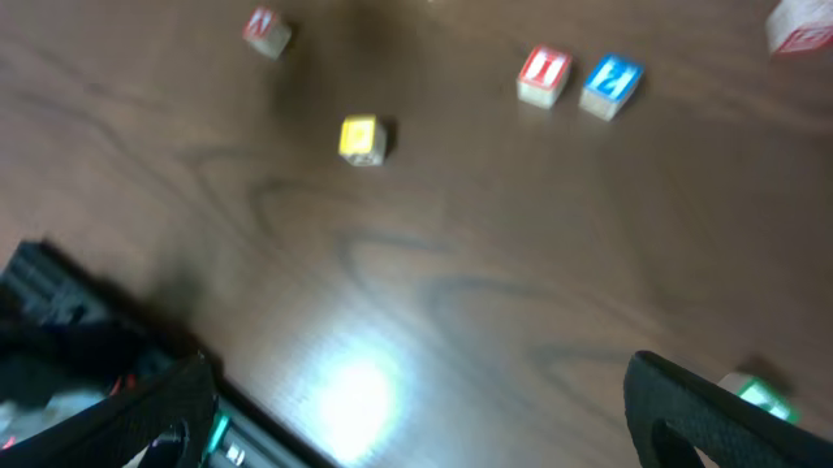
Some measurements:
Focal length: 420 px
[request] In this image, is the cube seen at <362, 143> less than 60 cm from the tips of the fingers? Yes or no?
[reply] yes
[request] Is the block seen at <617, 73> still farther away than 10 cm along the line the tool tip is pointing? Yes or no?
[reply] yes
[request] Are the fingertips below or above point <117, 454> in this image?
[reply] The fingertips appear above point <117, 454> in the image.
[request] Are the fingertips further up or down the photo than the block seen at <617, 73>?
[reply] The fingertips are further down in the photo.
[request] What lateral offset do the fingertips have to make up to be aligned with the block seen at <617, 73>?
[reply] Close to 151 mm to the right.
